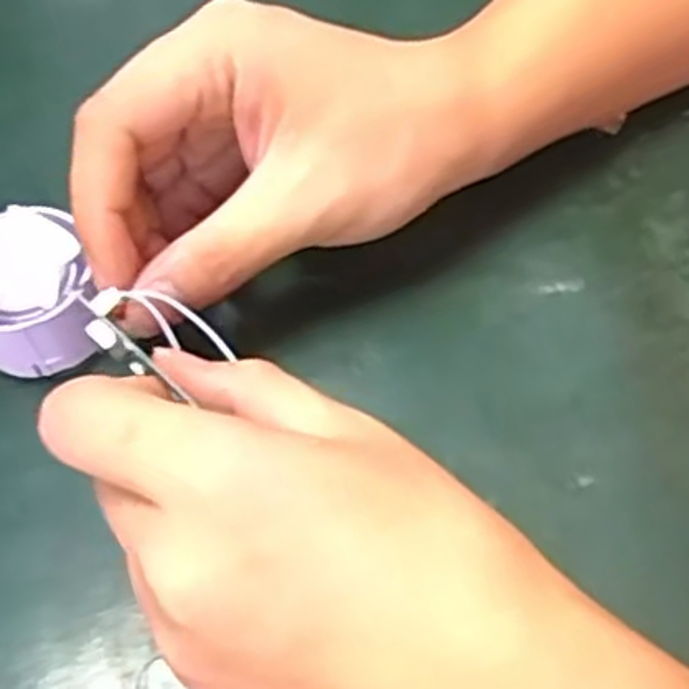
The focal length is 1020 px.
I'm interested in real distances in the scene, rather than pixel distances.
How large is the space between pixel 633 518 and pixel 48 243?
0.193 meters

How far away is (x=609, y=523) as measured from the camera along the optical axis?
0.979 ft

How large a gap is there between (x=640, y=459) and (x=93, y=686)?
0.172 meters

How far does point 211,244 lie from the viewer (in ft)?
0.950

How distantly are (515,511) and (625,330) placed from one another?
0.242 feet

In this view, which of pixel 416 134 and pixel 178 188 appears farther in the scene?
pixel 178 188

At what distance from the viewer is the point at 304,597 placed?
218mm

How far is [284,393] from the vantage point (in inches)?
10.57

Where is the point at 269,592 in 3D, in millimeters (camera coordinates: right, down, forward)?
(-16, 53, 216)

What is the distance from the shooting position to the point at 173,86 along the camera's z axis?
0.281 m

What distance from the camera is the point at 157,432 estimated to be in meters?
0.222

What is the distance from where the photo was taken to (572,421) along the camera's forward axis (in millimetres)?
315

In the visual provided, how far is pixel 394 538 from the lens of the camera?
0.225 metres

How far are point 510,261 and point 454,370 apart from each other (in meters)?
0.047

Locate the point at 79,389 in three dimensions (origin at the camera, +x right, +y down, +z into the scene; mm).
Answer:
(-61, 11, 237)

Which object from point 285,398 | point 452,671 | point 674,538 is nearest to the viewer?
point 452,671

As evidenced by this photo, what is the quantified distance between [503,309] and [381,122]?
0.253ft

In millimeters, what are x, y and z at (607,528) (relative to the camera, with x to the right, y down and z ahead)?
(77, 54, 297)

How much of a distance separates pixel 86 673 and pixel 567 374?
16.8cm

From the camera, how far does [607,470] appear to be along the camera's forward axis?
0.307m

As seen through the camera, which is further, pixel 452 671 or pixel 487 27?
pixel 487 27

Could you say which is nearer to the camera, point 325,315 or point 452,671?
point 452,671

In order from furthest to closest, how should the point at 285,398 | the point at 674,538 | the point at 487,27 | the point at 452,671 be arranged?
1. the point at 487,27
2. the point at 674,538
3. the point at 285,398
4. the point at 452,671
